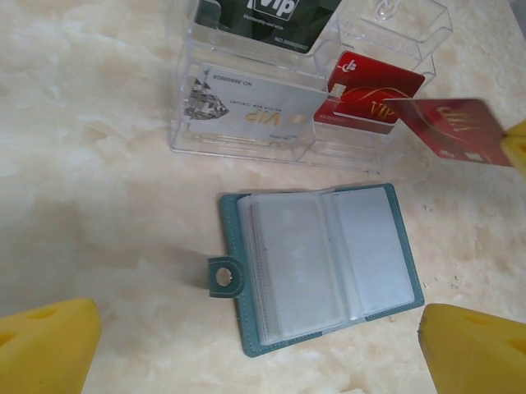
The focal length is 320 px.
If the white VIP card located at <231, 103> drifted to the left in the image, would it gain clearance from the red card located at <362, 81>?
yes
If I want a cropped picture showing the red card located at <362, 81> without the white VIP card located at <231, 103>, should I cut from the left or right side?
left
